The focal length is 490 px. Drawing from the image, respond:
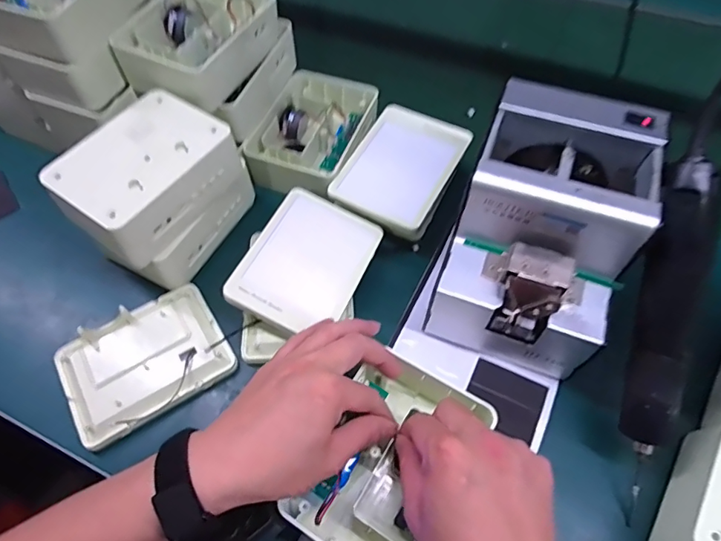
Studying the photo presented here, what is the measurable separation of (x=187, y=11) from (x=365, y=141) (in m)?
0.222

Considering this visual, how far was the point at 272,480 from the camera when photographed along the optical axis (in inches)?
11.23

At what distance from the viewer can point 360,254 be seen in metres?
0.455

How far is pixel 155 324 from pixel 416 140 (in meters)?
0.315

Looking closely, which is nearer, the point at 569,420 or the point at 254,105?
the point at 569,420

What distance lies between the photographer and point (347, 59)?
3.224ft

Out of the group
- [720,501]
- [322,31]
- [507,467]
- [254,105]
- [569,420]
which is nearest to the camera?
[507,467]

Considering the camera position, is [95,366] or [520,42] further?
[520,42]

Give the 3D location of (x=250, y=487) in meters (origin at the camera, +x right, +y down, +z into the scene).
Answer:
(-0.065, 0.127, 0.282)

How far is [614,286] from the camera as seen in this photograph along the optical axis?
14.81 inches

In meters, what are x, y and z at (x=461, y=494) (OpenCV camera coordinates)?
(0.055, 0.123, 0.271)

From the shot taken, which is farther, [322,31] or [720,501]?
[322,31]

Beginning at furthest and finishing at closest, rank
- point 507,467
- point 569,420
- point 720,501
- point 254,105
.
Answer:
1. point 254,105
2. point 569,420
3. point 720,501
4. point 507,467

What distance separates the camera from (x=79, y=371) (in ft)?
1.323

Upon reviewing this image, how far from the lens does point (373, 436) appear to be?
338mm

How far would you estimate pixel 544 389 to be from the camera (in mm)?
414

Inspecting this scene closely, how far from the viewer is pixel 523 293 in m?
0.371

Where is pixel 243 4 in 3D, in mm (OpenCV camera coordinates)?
(-118, -268, 483)

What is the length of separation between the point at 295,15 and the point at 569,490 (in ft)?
2.902

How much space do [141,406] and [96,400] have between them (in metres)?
0.038

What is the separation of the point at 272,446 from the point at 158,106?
0.325m

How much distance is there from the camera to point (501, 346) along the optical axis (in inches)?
16.98

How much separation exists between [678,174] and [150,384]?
0.431 metres
